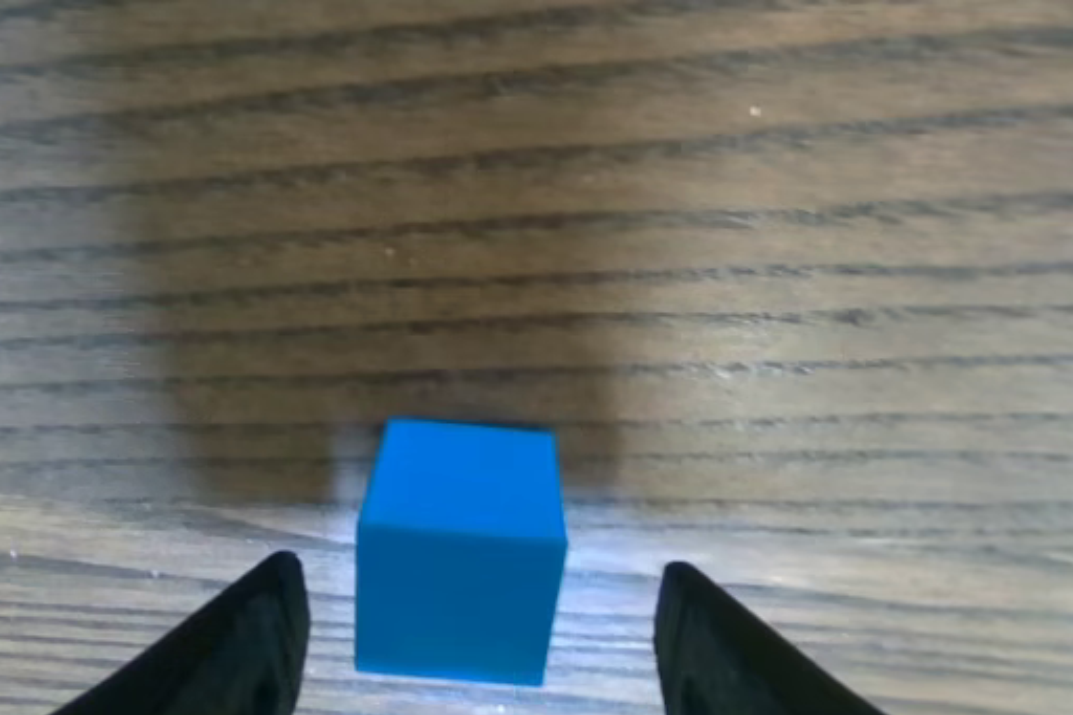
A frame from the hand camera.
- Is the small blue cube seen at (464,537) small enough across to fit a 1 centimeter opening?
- nope
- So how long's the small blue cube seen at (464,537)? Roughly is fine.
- I'd say 3 centimeters.
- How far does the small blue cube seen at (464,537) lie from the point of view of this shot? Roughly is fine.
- 8 centimeters.
